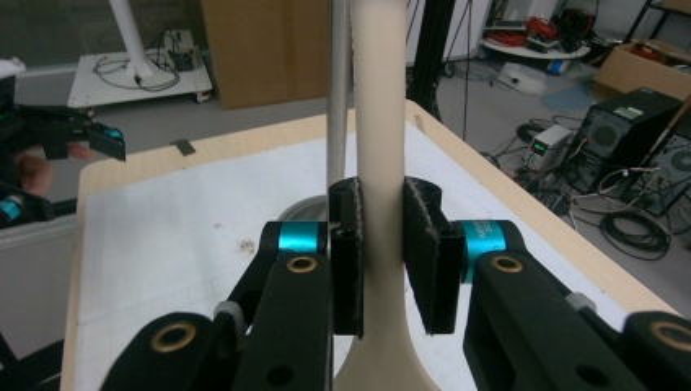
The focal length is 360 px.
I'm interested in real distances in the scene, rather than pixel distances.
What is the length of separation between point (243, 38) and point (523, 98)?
5.704 ft

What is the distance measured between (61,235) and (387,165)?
1.514 metres

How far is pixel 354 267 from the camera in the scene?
75 millimetres

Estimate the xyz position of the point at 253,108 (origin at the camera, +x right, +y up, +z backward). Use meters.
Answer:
(-0.508, 0.480, -1.963)

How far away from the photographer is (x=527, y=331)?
0.166ft

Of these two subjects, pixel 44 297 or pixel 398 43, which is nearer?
pixel 398 43

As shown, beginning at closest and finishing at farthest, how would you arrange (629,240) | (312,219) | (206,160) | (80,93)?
(312,219) → (206,160) → (629,240) → (80,93)

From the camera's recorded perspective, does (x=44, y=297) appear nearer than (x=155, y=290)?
No

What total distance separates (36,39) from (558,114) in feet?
10.291

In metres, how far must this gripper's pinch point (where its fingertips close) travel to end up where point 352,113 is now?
0.608

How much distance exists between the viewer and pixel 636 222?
4.705ft

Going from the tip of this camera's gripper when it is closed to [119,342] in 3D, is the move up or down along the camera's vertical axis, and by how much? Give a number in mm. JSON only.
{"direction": "down", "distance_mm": 129}

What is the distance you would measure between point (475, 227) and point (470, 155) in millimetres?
557

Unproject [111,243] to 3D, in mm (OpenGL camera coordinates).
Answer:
(-269, -56, -406)

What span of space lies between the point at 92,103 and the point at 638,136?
96.46 inches

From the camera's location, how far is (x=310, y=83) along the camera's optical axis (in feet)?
6.718

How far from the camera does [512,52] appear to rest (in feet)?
8.186

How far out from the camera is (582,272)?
0.422m

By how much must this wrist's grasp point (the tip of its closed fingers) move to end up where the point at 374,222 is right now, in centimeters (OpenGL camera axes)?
(-0.1, -0.1, 1.2)

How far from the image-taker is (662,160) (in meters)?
1.354

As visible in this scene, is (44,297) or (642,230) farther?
(642,230)

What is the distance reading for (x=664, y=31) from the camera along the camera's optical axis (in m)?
2.582

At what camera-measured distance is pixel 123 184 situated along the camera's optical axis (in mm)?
504

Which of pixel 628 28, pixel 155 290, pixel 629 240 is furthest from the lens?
pixel 628 28

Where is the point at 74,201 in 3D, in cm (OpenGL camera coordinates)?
(-101.4, -2.4, -131.5)

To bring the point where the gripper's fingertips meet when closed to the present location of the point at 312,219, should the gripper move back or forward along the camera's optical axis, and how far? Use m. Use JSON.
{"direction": "forward", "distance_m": 0.331}

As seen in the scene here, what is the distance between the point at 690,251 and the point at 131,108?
8.600ft
